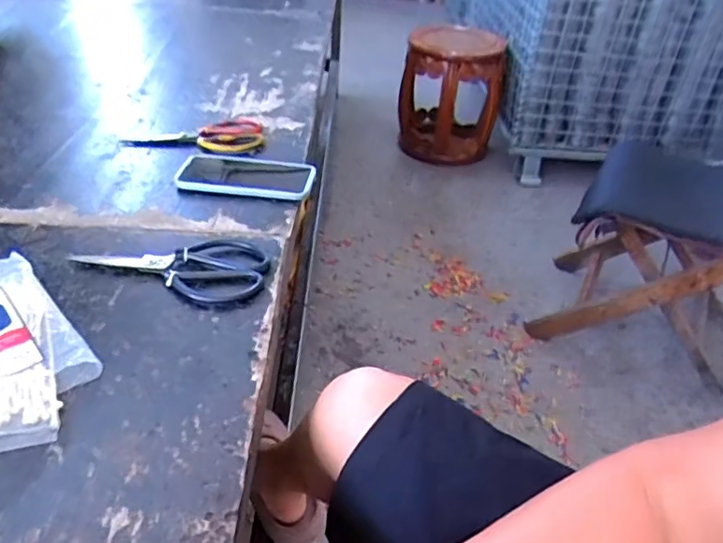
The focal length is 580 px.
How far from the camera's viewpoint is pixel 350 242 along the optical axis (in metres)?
1.550

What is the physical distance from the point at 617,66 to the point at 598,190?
23.83 inches

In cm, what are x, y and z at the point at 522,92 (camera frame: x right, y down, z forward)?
(48.6, -54.2, 176.3)

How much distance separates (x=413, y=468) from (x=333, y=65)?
5.787 feet

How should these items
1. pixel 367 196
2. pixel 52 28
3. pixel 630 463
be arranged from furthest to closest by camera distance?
1. pixel 367 196
2. pixel 52 28
3. pixel 630 463

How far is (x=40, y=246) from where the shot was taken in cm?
61.8

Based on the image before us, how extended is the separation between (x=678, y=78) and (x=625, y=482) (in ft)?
5.428

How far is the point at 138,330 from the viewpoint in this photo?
1.750ft

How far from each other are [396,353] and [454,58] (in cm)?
91.1

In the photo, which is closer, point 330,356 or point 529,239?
point 330,356

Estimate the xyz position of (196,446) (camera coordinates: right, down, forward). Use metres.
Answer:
(-0.125, 0.132, 0.440)

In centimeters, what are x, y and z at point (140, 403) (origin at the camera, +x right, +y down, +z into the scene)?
(-17.8, 10.6, 46.8)

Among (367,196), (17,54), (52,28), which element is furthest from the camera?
(367,196)

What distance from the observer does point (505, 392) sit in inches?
47.63

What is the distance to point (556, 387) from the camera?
1.244m

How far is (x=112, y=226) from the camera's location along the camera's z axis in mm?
650

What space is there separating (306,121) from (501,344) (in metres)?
0.681

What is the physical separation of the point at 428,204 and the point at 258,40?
0.723m

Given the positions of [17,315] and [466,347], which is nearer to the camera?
[17,315]

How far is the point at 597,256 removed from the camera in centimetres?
149.3

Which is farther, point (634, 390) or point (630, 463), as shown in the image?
point (634, 390)

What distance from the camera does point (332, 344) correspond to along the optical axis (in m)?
1.287

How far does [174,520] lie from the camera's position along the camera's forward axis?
0.393 metres
